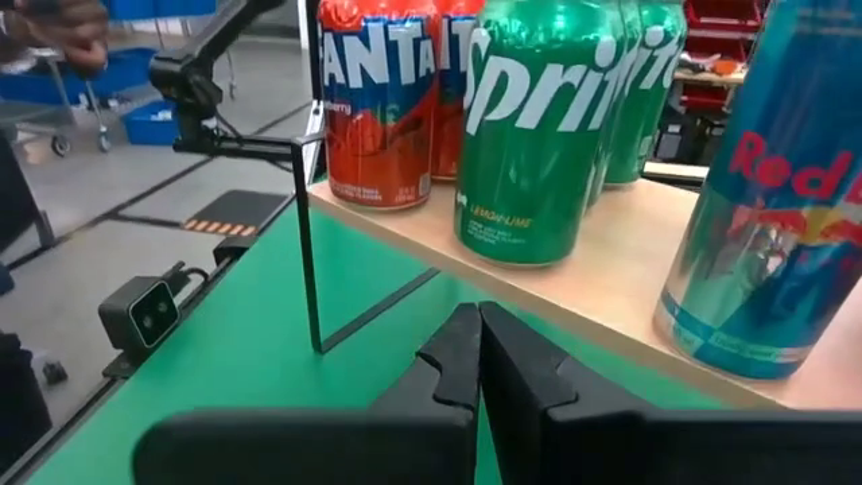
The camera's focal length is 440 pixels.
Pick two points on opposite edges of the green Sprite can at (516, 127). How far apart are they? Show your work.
Actual size ≈ 5.9 cm
Edge pixels: (465, 123), (598, 135)
Size in the image = √((598 − 465)² + (135 − 123)²) = 134 px
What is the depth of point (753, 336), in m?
0.152
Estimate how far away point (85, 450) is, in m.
0.279
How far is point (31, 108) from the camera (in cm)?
298.4
